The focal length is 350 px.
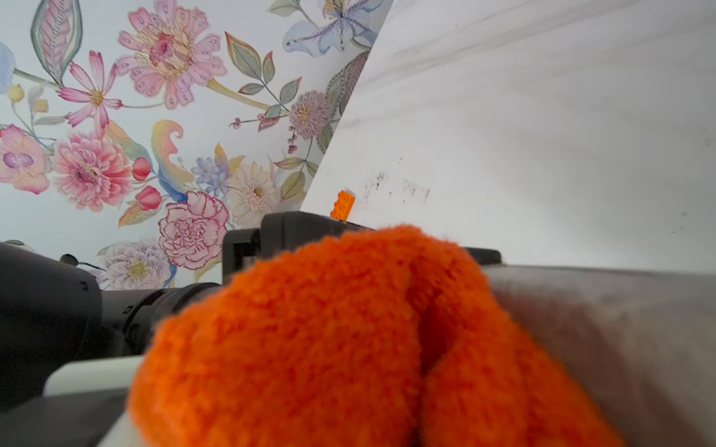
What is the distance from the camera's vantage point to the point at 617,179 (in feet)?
0.978

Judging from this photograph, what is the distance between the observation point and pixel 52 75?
48.3 centimetres

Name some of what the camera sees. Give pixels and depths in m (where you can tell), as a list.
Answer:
- bunched cloth [354, 371]
- small orange brick [344, 205]: 0.584 m

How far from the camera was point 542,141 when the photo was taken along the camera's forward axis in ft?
1.159

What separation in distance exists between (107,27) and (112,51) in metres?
0.030

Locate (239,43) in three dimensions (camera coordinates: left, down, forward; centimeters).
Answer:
(20.2, -28.6, 58.1)

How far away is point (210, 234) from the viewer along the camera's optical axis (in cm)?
71.0

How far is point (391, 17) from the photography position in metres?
0.592

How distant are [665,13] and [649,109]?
0.080m

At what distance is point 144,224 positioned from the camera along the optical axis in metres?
0.637

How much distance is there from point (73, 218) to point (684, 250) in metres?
0.780

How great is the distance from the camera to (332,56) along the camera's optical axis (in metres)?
0.671

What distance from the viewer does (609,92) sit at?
12.40 inches

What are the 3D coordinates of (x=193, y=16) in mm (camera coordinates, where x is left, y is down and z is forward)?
(257, -302, 532)

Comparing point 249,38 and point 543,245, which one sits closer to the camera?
point 543,245

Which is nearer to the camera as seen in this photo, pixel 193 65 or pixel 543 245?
pixel 543 245

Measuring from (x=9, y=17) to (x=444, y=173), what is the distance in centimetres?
58.9

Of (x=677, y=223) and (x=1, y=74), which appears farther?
(x=1, y=74)
